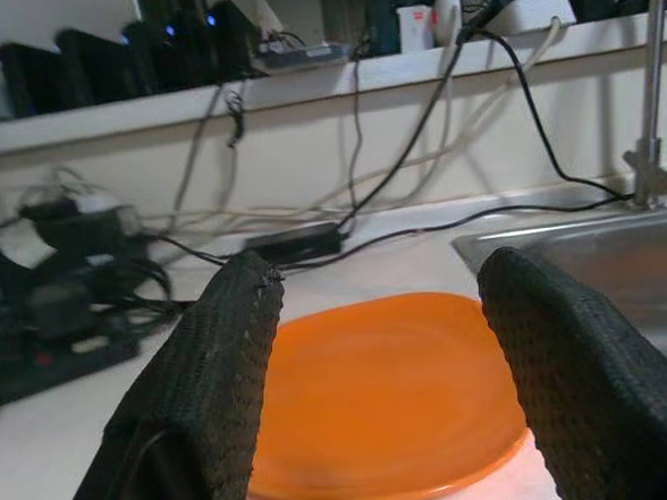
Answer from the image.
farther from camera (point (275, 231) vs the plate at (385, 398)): point (275, 231)
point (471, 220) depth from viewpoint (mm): 647
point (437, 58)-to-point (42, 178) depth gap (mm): 107
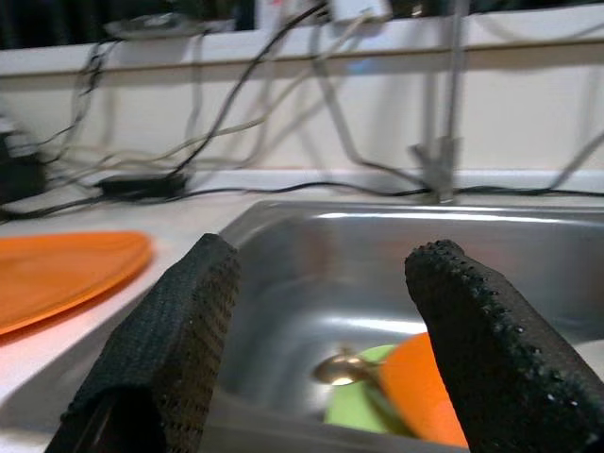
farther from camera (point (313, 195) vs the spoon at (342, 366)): point (313, 195)
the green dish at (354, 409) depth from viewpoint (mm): 398
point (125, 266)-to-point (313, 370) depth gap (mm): 128
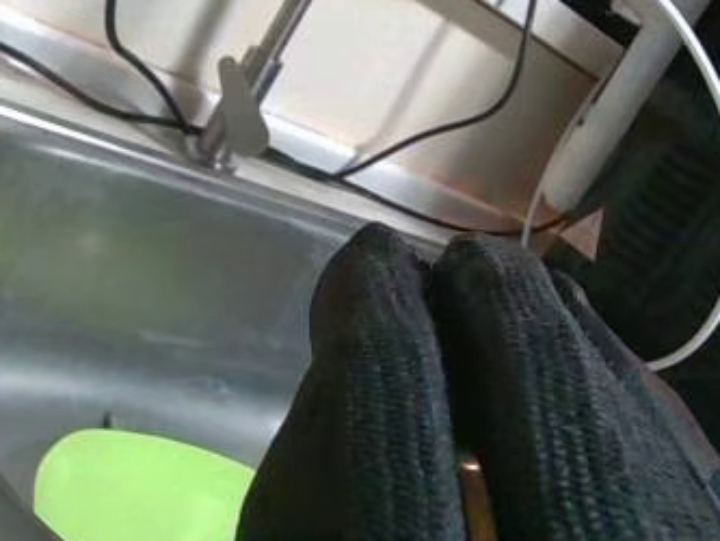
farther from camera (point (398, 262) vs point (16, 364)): point (16, 364)
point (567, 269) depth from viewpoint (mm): 764
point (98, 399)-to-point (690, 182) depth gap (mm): 97
